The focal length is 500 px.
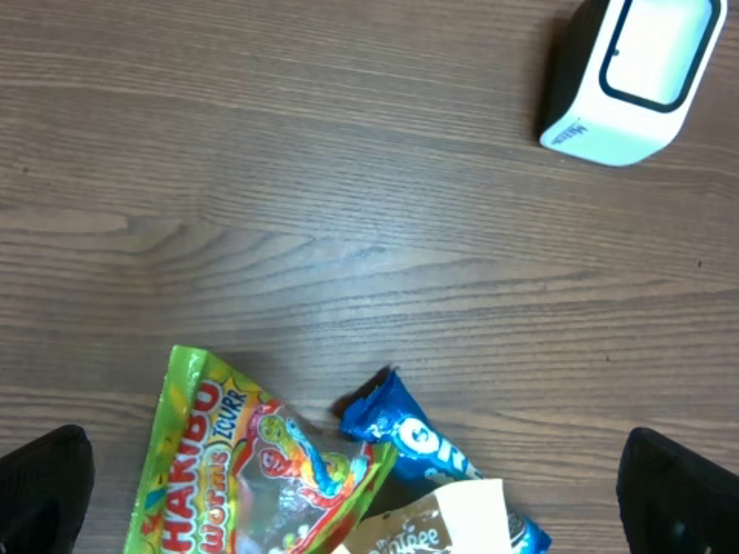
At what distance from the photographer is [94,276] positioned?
340 millimetres

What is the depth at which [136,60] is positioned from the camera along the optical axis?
35.3cm

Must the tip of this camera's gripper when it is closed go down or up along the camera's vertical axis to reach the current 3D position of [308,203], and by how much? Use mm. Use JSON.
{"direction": "up", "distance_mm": 89}

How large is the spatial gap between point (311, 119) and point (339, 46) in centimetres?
6.3

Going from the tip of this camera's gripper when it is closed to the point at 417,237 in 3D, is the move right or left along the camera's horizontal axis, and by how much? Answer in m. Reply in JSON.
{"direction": "right", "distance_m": 0.042}

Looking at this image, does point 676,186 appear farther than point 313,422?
Yes

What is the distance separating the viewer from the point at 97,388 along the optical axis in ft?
1.11

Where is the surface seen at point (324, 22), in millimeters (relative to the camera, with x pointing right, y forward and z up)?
(-35, 385, 197)

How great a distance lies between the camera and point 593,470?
0.42 meters

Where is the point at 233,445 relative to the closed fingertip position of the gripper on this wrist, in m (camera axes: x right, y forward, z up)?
(-0.083, 0.223, -0.075)

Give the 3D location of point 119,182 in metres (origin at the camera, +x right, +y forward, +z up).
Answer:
(-0.178, 0.347, 0.067)

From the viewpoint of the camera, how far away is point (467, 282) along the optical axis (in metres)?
0.40

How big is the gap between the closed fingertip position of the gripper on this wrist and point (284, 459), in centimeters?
23.3

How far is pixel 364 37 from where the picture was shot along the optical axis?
15.43 inches

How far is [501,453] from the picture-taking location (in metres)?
0.40

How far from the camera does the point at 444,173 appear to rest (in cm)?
40.2

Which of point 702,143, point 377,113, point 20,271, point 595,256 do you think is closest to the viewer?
point 20,271

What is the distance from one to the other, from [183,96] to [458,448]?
0.34 meters

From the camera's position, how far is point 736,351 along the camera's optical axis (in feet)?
1.50

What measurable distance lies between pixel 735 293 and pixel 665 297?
7.3 cm

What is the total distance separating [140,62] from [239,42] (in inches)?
2.87

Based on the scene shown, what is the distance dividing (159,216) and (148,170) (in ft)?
0.11

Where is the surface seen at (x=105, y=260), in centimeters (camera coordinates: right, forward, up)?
(-18.5, 34.2, 1.1)

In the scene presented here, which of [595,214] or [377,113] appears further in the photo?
[595,214]

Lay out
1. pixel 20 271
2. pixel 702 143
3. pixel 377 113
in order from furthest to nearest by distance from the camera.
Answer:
pixel 702 143 > pixel 377 113 > pixel 20 271

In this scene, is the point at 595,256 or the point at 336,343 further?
the point at 595,256

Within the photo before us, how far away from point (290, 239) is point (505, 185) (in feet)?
0.59
